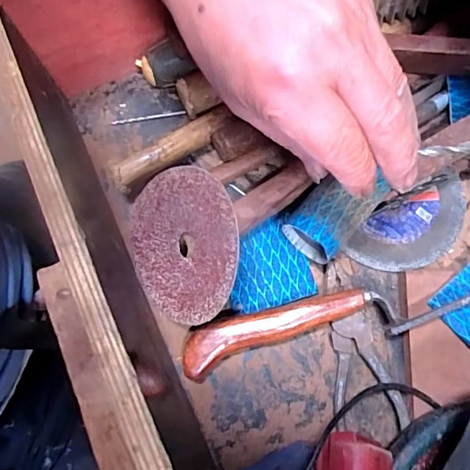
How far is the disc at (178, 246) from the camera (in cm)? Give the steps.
Edges: (187, 165), (187, 327)
True size ≈ 10.0 cm
Size in pixels = 327 - 165 = 162 px
Focal length ≈ 450 px
Distance = focal length * true size / size in pixels = 450 * 10.0 / 162 = 27.8 cm
